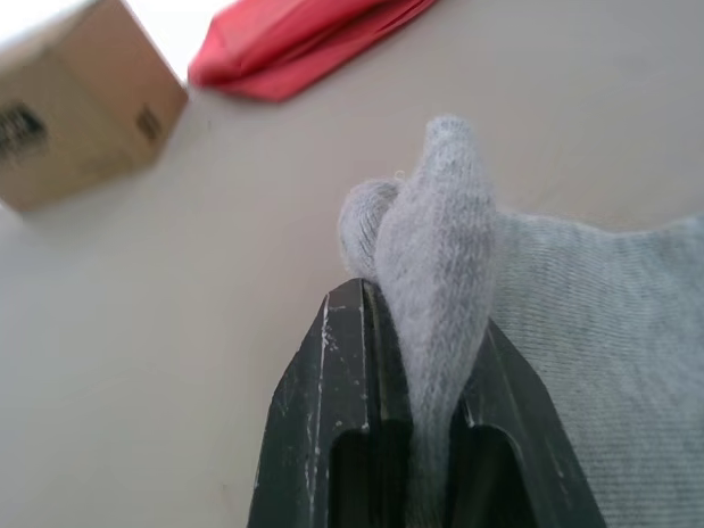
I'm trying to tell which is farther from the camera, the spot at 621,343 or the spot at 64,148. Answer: The spot at 64,148
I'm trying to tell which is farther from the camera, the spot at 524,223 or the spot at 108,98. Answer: The spot at 108,98
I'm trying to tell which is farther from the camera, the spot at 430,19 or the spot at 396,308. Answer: The spot at 430,19
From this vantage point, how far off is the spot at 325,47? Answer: 0.325 metres
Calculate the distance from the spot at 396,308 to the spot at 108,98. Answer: 0.333 metres
